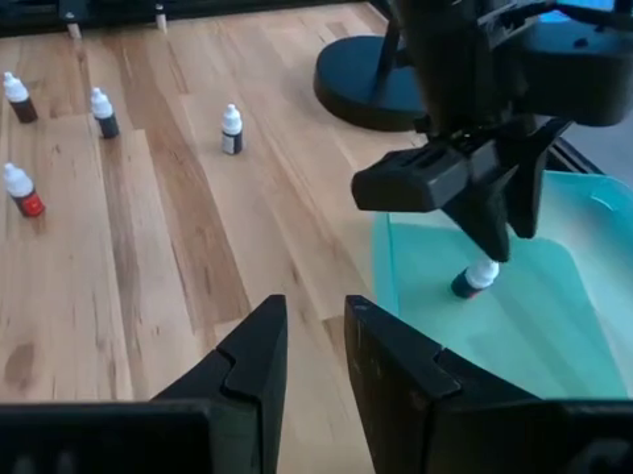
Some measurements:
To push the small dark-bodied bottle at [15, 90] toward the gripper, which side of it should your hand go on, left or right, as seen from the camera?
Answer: left
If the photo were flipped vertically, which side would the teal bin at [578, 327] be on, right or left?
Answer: right
